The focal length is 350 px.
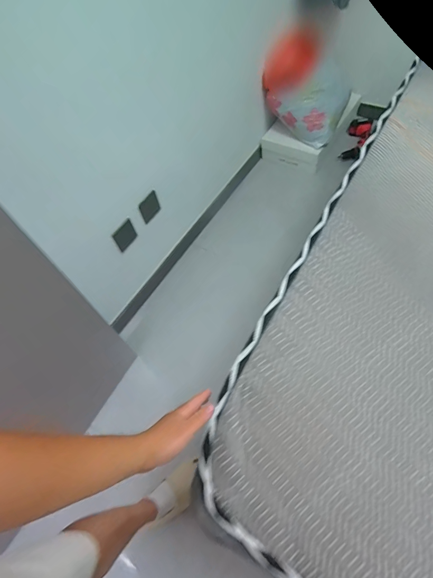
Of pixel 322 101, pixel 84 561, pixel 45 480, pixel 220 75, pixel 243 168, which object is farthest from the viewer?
pixel 243 168

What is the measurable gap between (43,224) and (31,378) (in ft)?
1.22

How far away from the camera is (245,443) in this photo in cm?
53.0

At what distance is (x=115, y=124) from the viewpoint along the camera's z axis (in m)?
0.68

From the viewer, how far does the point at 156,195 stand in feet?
3.71

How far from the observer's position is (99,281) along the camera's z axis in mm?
1103

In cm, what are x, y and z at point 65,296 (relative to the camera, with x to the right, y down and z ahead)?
(-34.0, 1.7, 77.7)

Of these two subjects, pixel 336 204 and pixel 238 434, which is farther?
pixel 336 204

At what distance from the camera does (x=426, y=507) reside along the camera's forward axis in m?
0.61

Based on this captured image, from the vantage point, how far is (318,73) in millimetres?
1307

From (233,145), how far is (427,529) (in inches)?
46.00

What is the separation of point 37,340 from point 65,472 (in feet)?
1.71

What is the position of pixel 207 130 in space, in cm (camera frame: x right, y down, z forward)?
(-2.7, -48.4, 105.3)

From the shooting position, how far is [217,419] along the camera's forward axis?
0.55 metres

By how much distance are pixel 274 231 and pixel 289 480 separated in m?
1.17

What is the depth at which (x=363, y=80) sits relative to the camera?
5.053ft

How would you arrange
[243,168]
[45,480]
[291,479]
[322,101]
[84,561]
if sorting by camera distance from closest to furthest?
[45,480], [291,479], [84,561], [322,101], [243,168]

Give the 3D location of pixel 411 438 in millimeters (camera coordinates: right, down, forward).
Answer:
(370, 284, 658)

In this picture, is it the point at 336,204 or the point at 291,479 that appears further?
the point at 336,204

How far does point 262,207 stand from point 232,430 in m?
1.19

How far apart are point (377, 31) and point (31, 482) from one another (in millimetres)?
1857

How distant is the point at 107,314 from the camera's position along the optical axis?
3.923 feet

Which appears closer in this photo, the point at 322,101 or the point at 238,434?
the point at 238,434
